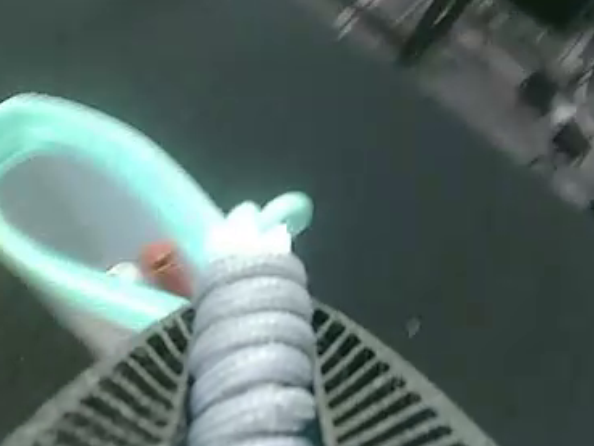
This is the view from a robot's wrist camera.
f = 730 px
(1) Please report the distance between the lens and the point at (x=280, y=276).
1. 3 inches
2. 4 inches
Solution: 2. 4 inches
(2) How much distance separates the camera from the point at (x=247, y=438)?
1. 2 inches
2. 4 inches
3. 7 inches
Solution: 2. 4 inches
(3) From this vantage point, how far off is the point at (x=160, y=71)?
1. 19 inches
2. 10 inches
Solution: 1. 19 inches
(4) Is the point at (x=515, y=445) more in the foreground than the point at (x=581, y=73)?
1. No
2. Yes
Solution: 2. Yes
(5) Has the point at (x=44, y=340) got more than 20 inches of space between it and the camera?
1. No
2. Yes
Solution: 1. No
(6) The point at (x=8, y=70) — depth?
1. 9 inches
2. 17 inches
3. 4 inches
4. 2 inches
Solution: 2. 17 inches
